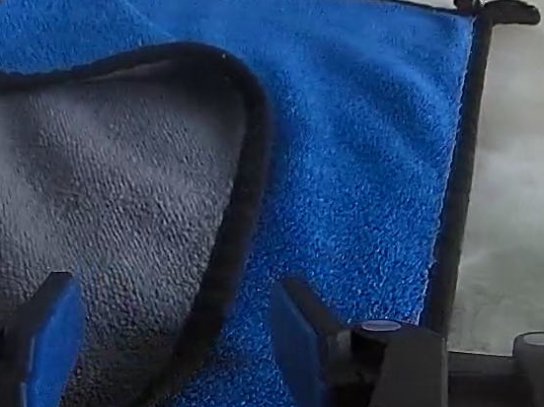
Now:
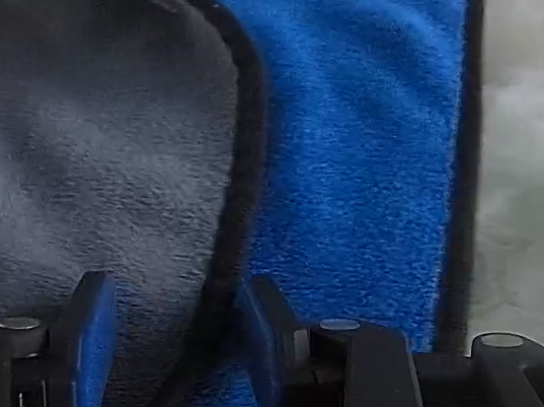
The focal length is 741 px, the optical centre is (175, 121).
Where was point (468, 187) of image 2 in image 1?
[453, 239]
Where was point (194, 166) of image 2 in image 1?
[197, 184]
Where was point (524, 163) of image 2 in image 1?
[507, 224]
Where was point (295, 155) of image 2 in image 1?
[293, 187]
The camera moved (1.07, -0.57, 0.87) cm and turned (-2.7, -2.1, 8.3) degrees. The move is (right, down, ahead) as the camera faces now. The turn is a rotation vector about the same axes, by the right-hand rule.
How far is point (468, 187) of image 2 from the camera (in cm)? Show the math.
In image 1: (453, 239)
Lens distortion: too large to triangulate
Depth by eye ~ 18.7 cm
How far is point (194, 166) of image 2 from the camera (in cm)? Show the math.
In image 1: (197, 184)
Lens distortion: small
Without the rotation = (197, 184) rotated by (2.7, 2.1, -8.3) degrees = (230, 143)
Parallax in x = 230 - 194 = 36 px
Pixels from centre = 230 - 175 = 55 px
Depth = (focal length * move right - pixels from centre * move ahead) / parallax = (741 * 1.07 - 55 * 0.87) / 36 = (792.87 - 47.85) / 36 = 745.02 / 36 = 20.7 cm
